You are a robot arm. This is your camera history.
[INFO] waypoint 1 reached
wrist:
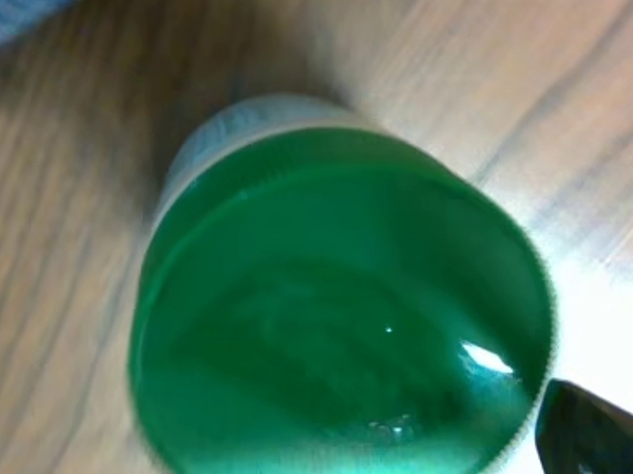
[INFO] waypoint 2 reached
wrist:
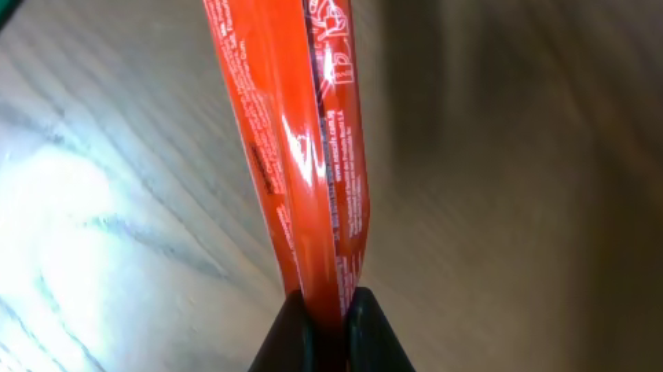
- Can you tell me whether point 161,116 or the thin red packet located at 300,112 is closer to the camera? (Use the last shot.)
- Closer: the thin red packet located at 300,112
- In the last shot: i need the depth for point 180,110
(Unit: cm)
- Looks like 20.1 cm.
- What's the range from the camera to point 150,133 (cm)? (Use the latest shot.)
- Maybe 20.0 cm.
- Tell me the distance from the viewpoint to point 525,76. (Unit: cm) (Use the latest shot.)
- Close to 22.6 cm.
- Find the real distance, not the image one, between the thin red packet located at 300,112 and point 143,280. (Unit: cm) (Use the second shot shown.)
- About 16.6 cm.
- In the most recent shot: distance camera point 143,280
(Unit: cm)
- Looks like 20.9 cm.
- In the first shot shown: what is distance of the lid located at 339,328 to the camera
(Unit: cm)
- Estimated at 8.2 cm.
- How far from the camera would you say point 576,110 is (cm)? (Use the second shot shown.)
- Looks like 23.4 cm.
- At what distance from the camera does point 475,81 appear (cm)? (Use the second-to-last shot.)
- It's 16.0 cm away.
